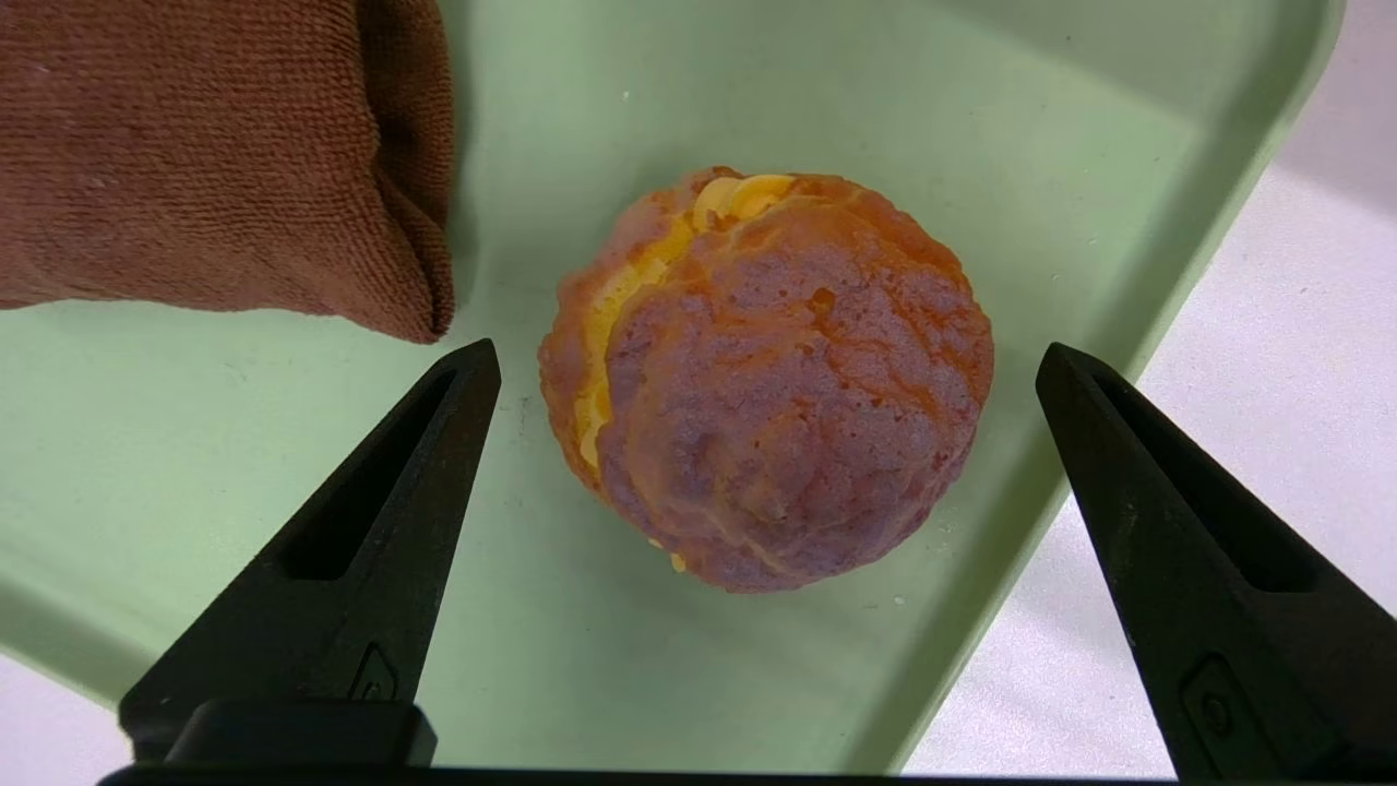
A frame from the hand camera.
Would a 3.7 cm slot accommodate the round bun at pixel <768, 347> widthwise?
No
